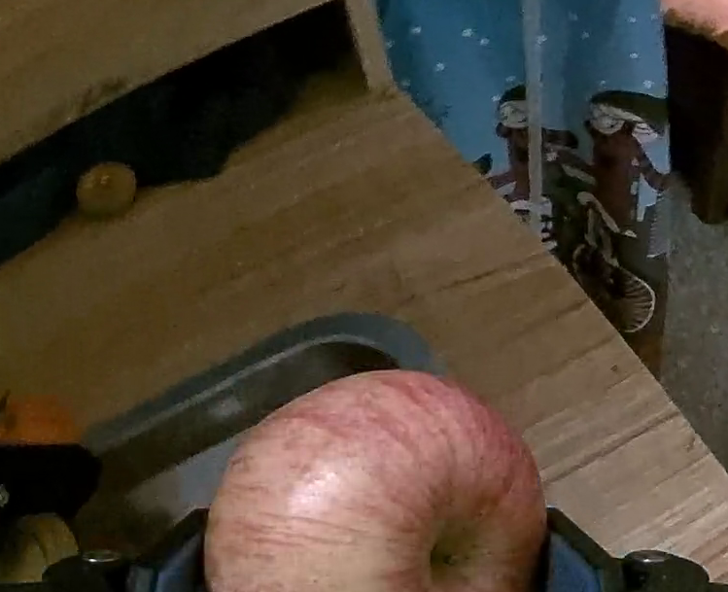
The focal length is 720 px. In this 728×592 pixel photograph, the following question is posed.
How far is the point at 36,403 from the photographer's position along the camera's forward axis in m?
0.189

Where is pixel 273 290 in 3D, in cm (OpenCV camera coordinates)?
(-3.4, -0.2, 27.6)

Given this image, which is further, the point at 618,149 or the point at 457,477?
the point at 618,149

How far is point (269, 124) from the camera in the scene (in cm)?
34.9

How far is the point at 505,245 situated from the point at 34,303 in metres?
0.209

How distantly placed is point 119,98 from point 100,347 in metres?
0.119

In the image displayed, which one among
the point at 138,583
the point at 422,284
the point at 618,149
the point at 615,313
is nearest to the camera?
the point at 138,583

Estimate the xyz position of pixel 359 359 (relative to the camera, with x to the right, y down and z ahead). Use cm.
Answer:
(-0.2, 2.0, 23.1)

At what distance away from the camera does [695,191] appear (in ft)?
3.850

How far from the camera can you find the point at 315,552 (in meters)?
0.101

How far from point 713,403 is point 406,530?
3.273 ft

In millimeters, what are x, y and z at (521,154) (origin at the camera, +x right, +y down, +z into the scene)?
(117, -107, 530)

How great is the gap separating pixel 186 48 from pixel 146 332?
0.409 ft

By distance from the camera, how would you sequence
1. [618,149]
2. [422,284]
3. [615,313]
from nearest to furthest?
[422,284] < [618,149] < [615,313]

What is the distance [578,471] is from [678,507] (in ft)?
0.102

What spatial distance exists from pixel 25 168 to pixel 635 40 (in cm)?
36.5

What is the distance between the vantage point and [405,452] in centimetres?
10.9

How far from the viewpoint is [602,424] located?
0.671 feet

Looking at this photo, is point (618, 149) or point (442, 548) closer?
point (442, 548)

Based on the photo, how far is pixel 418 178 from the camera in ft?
0.977

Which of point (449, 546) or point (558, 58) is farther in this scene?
point (558, 58)

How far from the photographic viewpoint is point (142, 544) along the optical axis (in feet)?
0.705

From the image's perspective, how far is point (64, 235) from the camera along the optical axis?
0.336 metres
